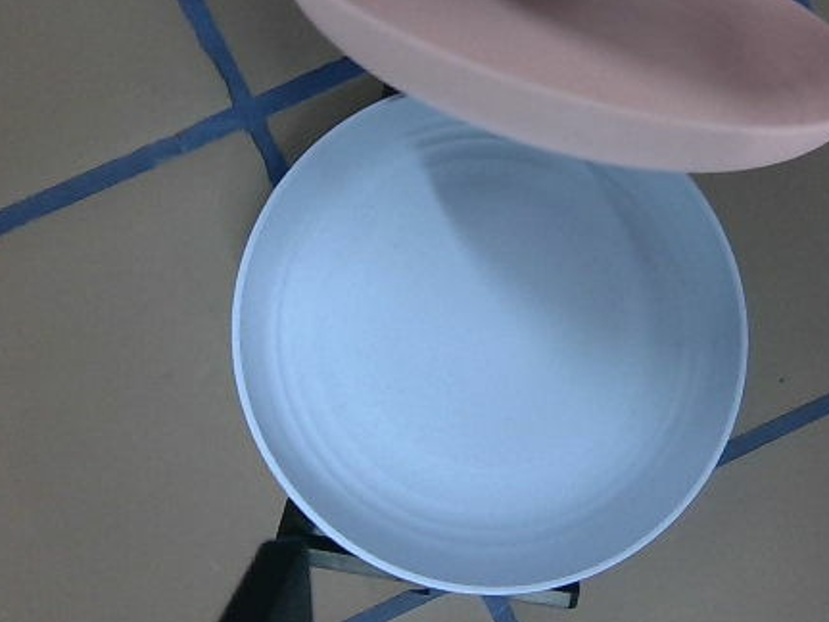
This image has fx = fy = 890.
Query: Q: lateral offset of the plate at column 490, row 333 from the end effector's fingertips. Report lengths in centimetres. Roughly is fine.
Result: 2 cm left
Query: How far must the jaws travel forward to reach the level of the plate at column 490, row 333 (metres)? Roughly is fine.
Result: approximately 0.23 m
